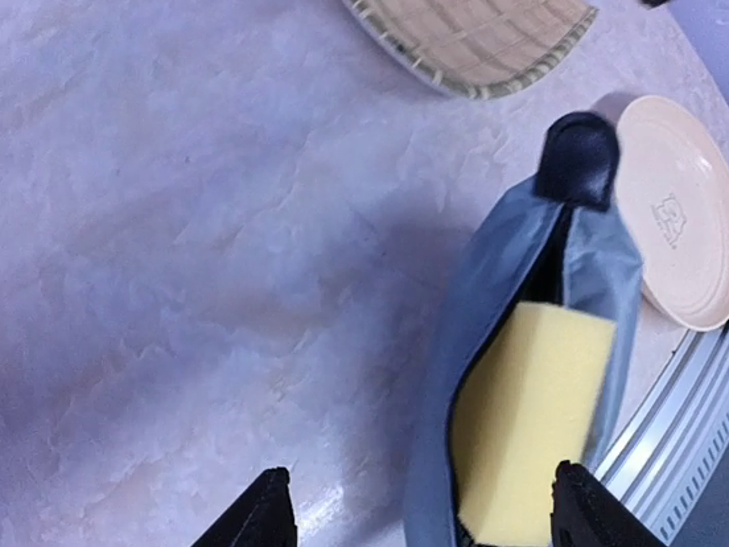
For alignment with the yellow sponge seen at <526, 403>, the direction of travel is right.
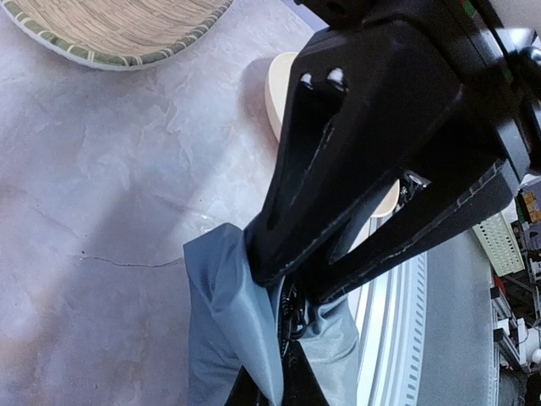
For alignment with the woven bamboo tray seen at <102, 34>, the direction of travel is left.
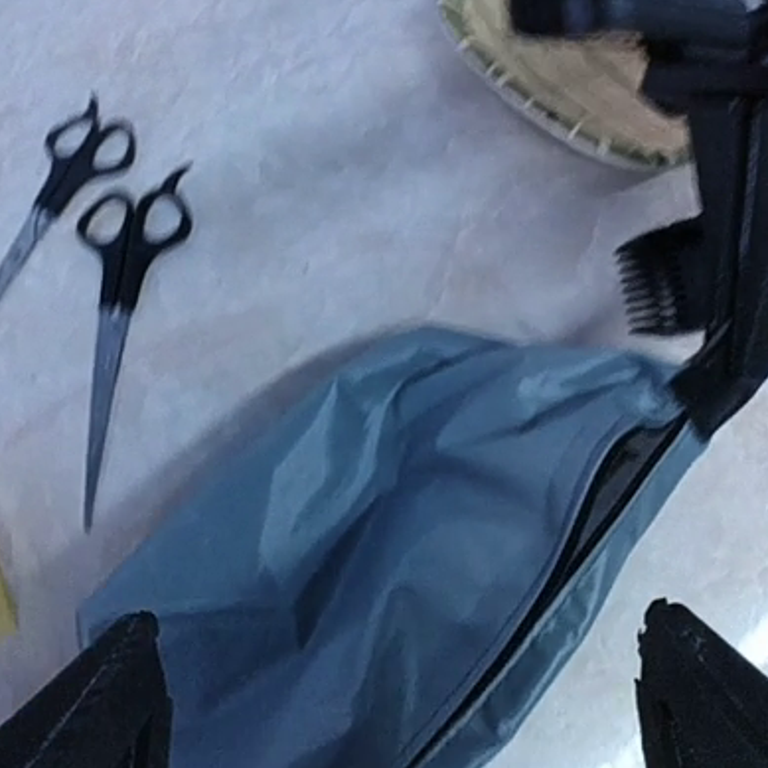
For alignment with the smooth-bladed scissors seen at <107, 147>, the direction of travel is left.
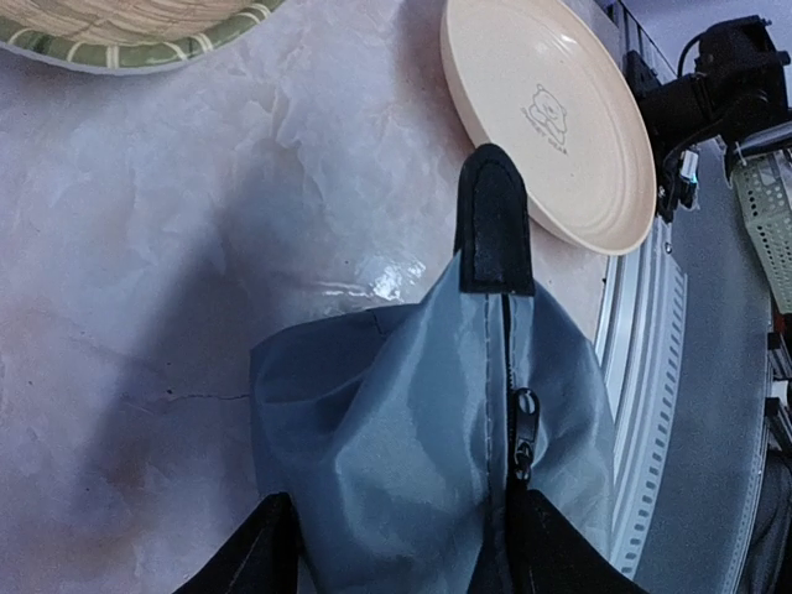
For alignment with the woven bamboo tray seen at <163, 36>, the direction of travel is left.
